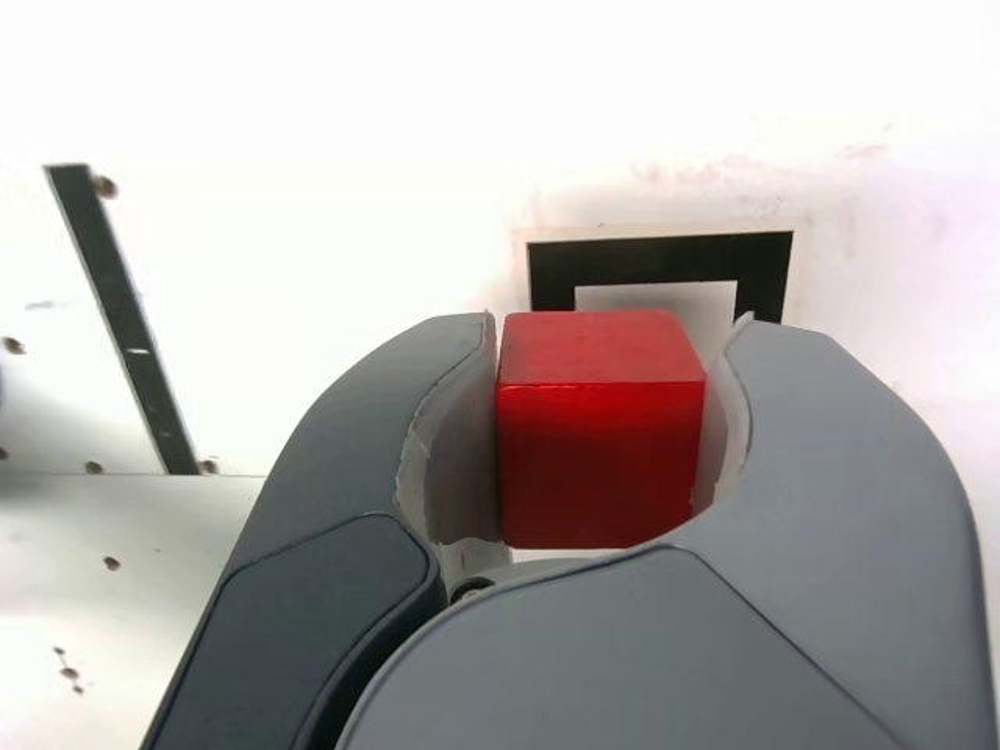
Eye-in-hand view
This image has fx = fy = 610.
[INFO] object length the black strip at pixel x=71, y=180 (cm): 14.8
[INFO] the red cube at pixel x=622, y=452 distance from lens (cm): 11.4
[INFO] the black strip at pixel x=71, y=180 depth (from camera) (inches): 9.5
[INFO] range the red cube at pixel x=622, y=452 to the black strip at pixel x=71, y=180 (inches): 9.9
